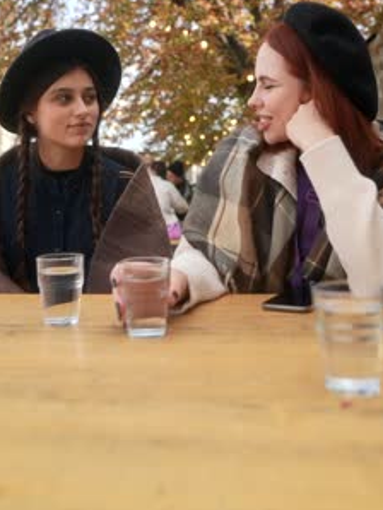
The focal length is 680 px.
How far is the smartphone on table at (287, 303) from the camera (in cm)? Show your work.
Endpoints: (262, 303), (312, 305)
Physical span ≈ 9.7 cm
Apparent span = √((312 - 262)² + (305 - 303)²) = 50 px
Depth = focal length × physical span / apparent span = 680 × 9.7 / 50 = 131.9 cm
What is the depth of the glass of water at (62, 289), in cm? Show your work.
Endpoints: (60, 253), (60, 326)
Physical span ≈ 13.7 cm
Apparent span = 326 - 253 = 73 px
Depth = focal length × physical span / apparent span = 680 × 13.7 / 73 = 127.6 cm
